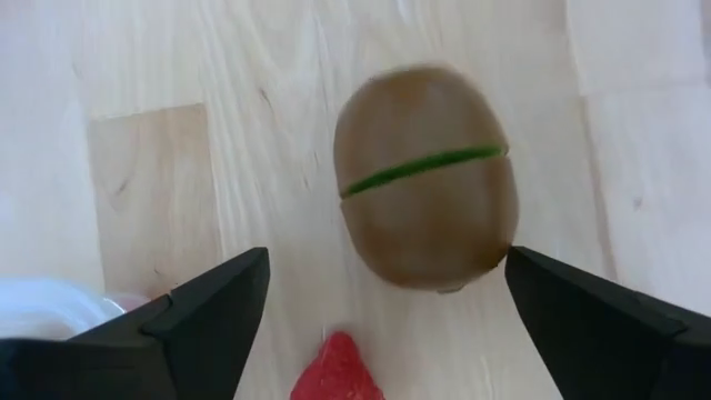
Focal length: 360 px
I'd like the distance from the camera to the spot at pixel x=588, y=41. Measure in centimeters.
13.0 centimeters

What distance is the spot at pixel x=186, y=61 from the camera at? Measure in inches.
5.4 inches

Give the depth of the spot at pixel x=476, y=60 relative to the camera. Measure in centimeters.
13.2 centimeters

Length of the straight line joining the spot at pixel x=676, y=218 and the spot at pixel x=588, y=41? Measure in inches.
2.8 inches

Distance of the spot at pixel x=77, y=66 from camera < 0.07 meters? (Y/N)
N

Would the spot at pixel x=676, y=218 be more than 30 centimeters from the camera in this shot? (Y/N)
N

